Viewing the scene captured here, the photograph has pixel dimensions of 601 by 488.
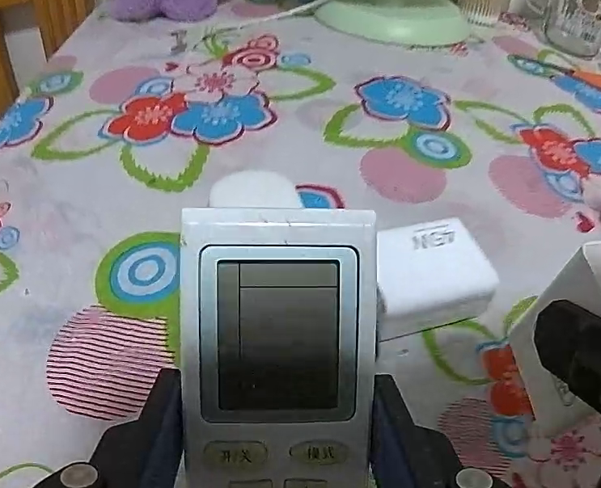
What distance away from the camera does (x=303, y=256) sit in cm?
10.7

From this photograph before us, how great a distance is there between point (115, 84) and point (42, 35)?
27.0 centimetres

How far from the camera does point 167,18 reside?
488 mm

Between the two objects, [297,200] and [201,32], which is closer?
[297,200]

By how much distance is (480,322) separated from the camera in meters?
0.219

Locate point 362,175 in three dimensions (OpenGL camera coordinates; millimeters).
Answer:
(37, 41, -293)

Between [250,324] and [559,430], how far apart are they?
99 mm

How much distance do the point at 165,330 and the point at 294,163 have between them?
0.446 ft

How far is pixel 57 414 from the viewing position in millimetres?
174

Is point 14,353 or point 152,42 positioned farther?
point 152,42

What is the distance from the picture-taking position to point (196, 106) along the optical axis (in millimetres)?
344

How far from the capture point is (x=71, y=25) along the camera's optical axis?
524 millimetres

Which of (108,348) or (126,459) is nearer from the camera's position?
(126,459)

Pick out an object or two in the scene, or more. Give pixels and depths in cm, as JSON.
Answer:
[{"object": "white air-conditioner remote", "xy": [277, 418], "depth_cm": 10.5}, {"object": "flowered table", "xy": [40, 288], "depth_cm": 21.9}]

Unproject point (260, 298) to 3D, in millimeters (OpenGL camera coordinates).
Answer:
(-8, -12, -105)

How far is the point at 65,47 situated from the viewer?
0.434 metres

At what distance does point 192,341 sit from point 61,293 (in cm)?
14.6

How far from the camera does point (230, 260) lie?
0.105 meters
